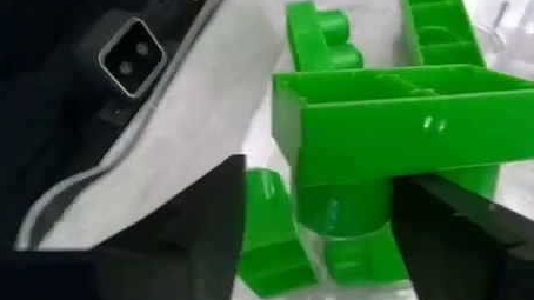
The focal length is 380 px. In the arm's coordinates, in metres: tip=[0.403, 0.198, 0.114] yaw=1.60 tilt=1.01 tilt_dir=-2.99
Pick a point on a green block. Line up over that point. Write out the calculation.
Green block: at (409, 126)
Spot straight below the gripper: (315, 176)
Offset right in the picture ≈ 0.023 m
Offset up in the picture ≈ -0.005 m (measured parallel to the ground, though from here the point appears above the landing spot)
Picture right, in the arm's axes = (cos(yaw), sin(yaw)) = (cos(1.60), sin(1.60)) = (-0.029, 1.000)
Picture up, in the arm's axes = (-sin(yaw), cos(yaw)) = (-1.000, -0.029)
Move = offset right × picture right + offset up × picture up = 0.023 × (-0.029, 1.000) + (-0.005) × (-1.000, -0.029) = (0.004, 0.023) m
Goal = tip + move = (0.403, 0.198) + (0.004, 0.023) = (0.407, 0.221) m
Distance to move = √(0.004² + 0.023²) = 0.023 m
Lined up before the move (within 0.02 m)? 0.023 ≥ 0.02, so no
